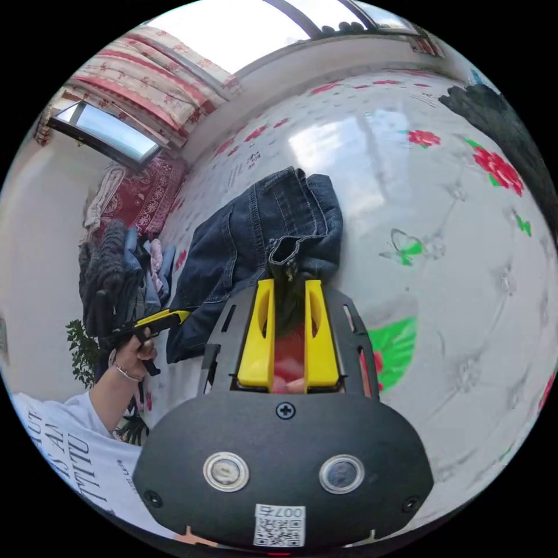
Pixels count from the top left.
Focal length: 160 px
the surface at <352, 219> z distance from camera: 204 mm
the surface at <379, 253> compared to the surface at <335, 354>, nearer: the surface at <335, 354>
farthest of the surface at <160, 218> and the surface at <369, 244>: the surface at <160, 218>
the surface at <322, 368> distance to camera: 63 mm
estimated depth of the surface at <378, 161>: 206 mm
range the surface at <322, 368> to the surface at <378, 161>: 328 mm
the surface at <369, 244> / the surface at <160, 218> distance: 1290 mm
